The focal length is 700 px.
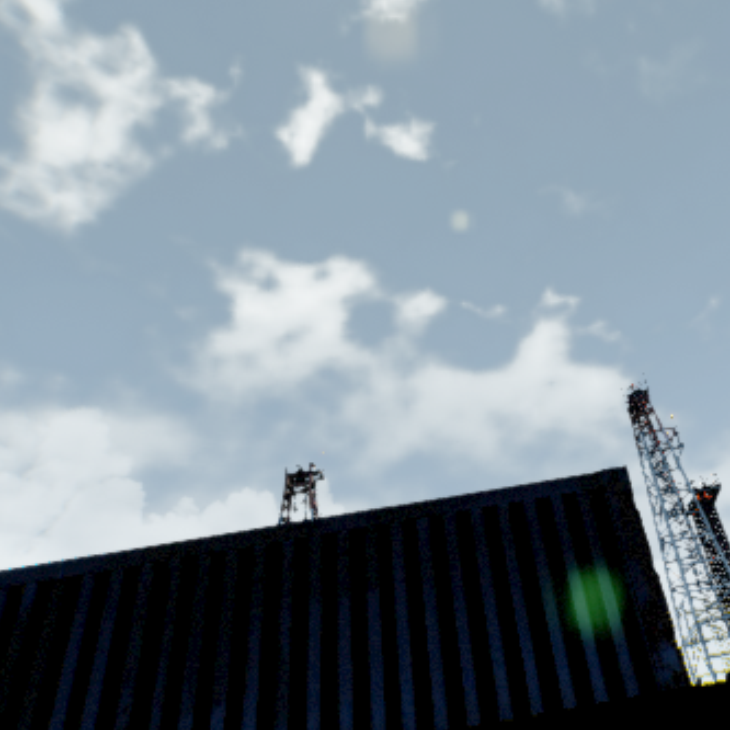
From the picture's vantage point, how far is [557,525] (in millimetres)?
7471

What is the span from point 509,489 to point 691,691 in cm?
516

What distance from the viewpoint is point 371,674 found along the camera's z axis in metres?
7.07

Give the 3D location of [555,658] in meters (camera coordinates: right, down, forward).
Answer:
(1.86, 2.83, 6.74)

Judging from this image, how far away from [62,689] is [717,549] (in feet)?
173

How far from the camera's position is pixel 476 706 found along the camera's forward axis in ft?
21.9

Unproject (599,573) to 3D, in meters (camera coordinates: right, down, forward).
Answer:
(2.44, 2.17, 7.08)

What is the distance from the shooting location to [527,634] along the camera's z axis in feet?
22.7

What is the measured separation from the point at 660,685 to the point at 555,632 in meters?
1.06

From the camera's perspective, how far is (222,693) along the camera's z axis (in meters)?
7.30

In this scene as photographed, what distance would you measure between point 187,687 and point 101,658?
97 cm

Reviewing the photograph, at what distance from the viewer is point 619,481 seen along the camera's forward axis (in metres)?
7.54

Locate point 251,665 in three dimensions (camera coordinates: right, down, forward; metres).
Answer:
(-1.02, 2.92, 7.39)

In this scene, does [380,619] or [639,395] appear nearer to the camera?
[380,619]

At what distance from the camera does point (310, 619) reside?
751 cm

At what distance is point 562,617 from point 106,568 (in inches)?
191

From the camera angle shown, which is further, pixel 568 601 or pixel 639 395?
pixel 639 395

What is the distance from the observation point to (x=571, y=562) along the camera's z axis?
7217 mm

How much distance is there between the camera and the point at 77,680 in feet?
25.3

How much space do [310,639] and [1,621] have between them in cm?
326
